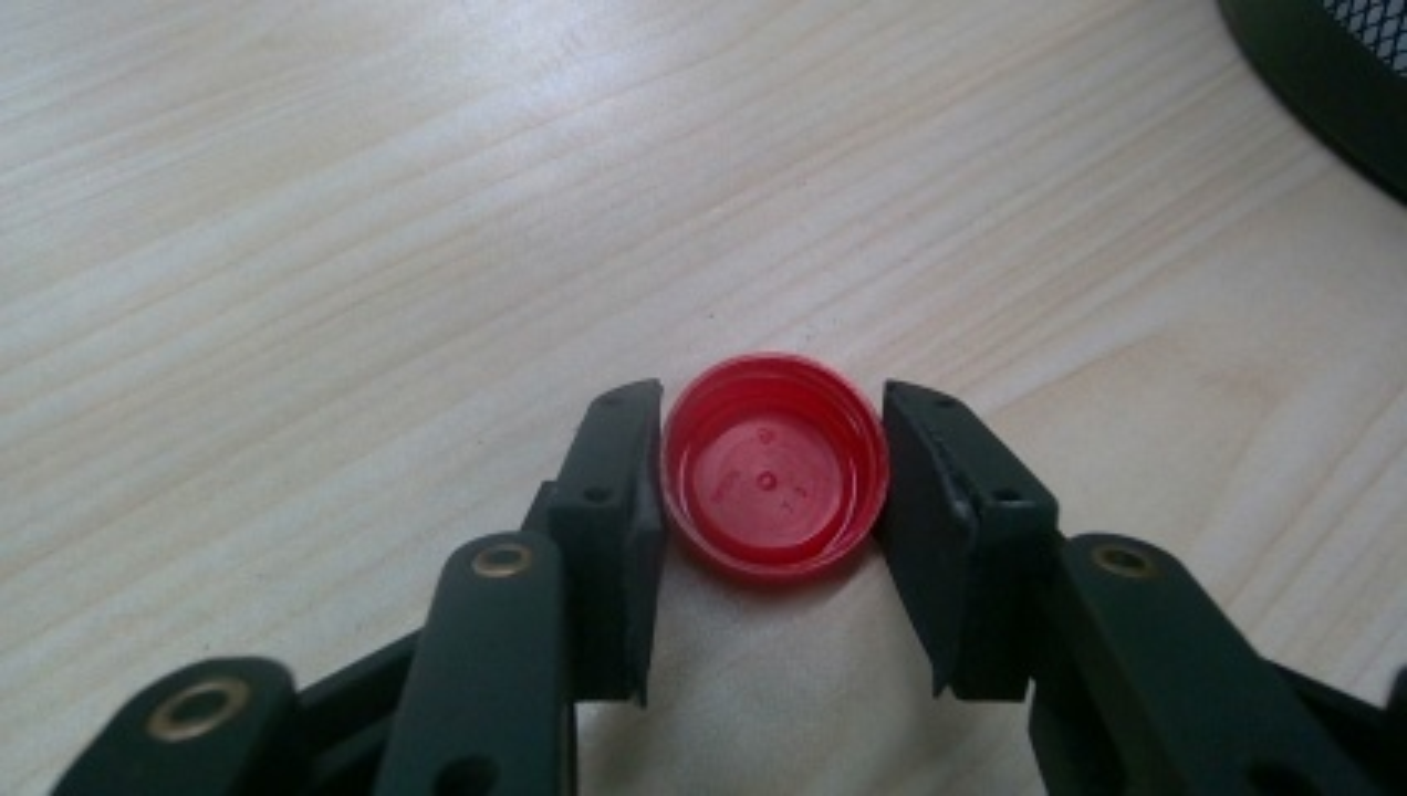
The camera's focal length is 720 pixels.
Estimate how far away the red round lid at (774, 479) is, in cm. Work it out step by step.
Physical span: about 3.2 cm
Endpoints: (774, 356), (774, 578)
Span in pixels = 578 - 356 = 222 px
Distance = focal length * physical span / span in pixels = 720 * 3.2 / 222 = 10.4 cm
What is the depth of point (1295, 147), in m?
0.147
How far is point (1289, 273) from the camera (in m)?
0.133
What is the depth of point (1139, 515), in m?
0.112
